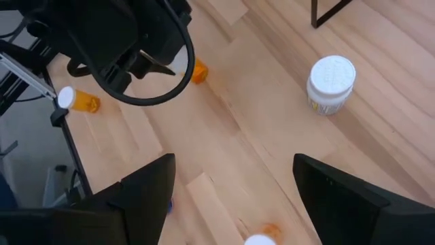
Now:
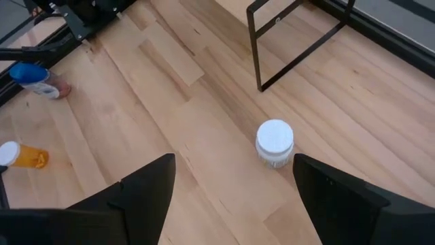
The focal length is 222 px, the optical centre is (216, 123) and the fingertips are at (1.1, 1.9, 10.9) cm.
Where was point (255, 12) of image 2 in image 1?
out of view
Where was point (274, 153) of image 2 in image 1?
[330, 95]
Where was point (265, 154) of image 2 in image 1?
[318, 97]
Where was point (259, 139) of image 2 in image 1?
[312, 79]
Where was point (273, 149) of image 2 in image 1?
[329, 90]
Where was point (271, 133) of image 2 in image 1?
[327, 71]
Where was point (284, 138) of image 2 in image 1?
[344, 77]
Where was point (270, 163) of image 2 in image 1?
[322, 108]
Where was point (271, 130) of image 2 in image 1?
[328, 67]
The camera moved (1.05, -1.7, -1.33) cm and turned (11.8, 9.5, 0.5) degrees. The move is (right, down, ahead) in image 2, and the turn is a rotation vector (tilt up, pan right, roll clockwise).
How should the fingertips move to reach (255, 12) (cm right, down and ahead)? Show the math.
Same point in image 1: out of view, so can't triangulate
Depth ≈ 23.4 cm
Right of the camera = (x − centre x) × depth / focal length = (255 − 216) × 23.4 / 222 = 4.1 cm
Down from the camera = (y − centre y) × depth / focal length = (12 − 123) × 23.4 / 222 = -11.7 cm
From the fingertips = (right, down, depth) − fingertips = (4.1, -11.7, 23.4) − (1.1, 1.9, 10.9) = (3.0, -13.6, 12.5) cm
Would closing now pinch that exact spot? no
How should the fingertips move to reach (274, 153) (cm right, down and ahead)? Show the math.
Same point in image 1: (330, 95)
Lens distortion: small
Without the rotation = (330, 95) rotated by (-11.8, -9.5, -0.5) degrees = (286, 141)
Parallax in x = 286 − 274 = 12 px
Pixels from centre = 286 − 216 = 70 px
Depth = (focal length × move right − pixels from centre × move ahead) / parallax = (222 × 1.05 − 70 × (-1.33)) / 12 = (233.1 − (-93.1)) / 12 = 326.2 / 12 = 27.2 cm
Right of the camera = (x − centre x) × depth / focal length = (274 − 216) × 27.2 / 222 = 7.1 cm
Down from the camera = (y − centre y) × depth / focal length = (153 − 123) × 27.2 / 222 = 3.7 cm
From the fingertips = (right, down, depth) − fingertips = (7.1, 3.7, 27.2) − (1.1, 1.9, 10.9) = (6.0, 1.8, 16.3) cm
Would closing now pinch that exact spot? no
